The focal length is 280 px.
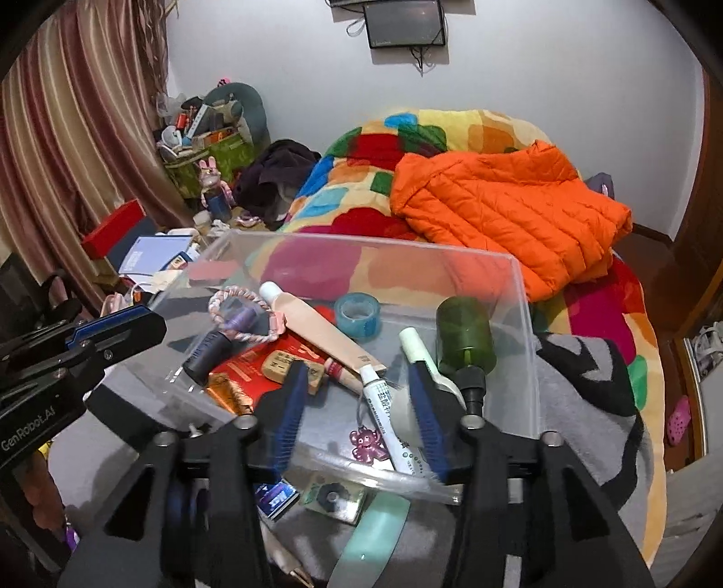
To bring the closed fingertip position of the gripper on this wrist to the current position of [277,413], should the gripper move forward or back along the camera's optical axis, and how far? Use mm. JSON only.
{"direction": "back", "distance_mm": 45}

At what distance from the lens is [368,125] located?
72.5 centimetres

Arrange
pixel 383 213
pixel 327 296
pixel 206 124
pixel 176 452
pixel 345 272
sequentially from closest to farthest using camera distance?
pixel 176 452, pixel 345 272, pixel 327 296, pixel 383 213, pixel 206 124

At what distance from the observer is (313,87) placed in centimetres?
129.9

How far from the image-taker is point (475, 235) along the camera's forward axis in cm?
40.2

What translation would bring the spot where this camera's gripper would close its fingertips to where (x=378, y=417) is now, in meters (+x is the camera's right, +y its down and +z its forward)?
(0.013, 0.033, 0.027)

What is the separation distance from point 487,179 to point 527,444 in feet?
1.653

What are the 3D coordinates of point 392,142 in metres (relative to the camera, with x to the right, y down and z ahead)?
(0.102, -0.432, 0.673)

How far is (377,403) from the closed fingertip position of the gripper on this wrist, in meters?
0.042

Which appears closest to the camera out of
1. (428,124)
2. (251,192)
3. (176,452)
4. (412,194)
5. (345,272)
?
(176,452)

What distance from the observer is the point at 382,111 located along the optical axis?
4.412ft

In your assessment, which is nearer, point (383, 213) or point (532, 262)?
point (532, 262)

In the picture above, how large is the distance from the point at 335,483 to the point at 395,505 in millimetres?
37

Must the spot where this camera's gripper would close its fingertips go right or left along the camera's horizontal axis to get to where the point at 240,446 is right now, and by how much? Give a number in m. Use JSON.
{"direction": "left", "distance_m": 0.033}

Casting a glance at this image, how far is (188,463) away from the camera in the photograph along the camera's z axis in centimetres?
6.1

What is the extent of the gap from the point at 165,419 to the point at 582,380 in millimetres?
341

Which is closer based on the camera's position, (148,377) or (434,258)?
(148,377)

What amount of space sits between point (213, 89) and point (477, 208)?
1965mm

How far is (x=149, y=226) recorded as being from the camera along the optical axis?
90.1 centimetres

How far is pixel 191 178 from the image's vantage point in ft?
4.805

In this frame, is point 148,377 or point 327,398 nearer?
point 148,377

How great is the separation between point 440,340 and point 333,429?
0.098m

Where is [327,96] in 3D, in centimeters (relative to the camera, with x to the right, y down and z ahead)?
(-16.1, -121.5, 133.2)

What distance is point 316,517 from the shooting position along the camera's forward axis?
0.430ft

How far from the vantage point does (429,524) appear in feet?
0.397

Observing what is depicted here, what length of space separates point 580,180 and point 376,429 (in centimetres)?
63.4

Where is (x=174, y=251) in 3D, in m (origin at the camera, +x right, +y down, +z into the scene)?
(-0.566, -0.155, 0.733)
